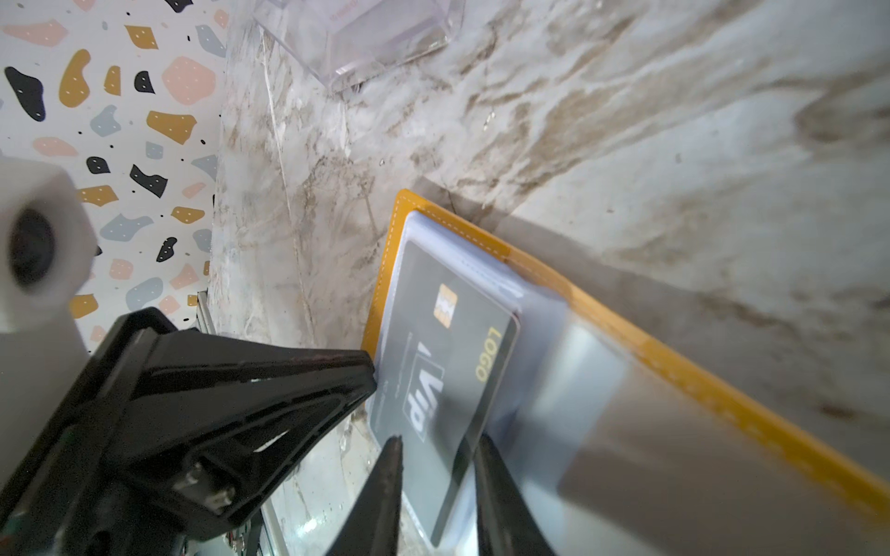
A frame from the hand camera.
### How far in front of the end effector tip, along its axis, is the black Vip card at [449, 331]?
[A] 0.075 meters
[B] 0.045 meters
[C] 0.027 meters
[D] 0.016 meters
D

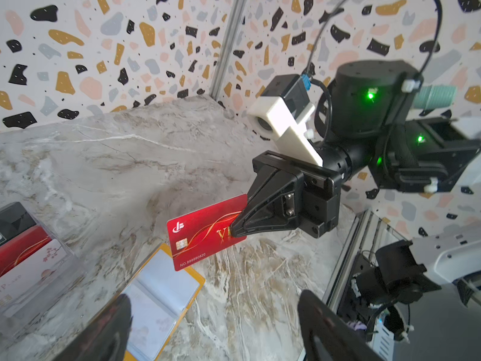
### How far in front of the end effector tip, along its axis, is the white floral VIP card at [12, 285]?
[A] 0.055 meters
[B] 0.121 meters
B

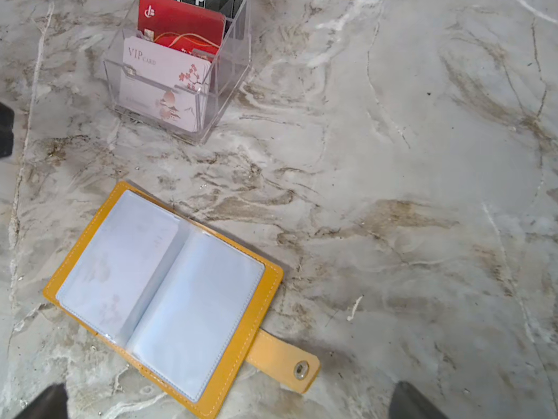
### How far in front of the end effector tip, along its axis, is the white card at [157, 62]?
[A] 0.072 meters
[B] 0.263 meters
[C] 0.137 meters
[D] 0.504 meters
B

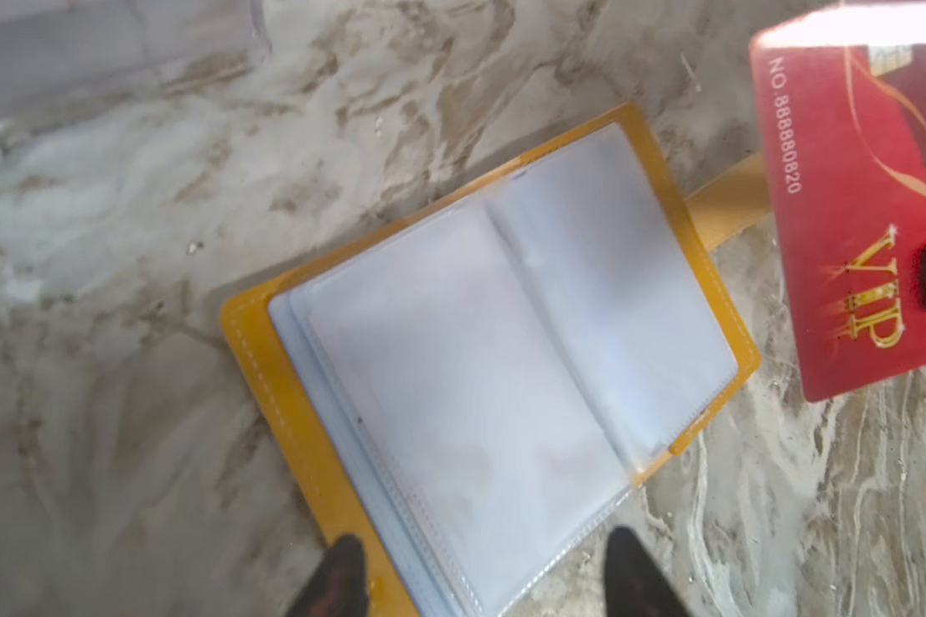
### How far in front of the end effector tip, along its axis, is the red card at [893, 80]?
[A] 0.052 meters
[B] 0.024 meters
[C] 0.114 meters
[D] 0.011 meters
A

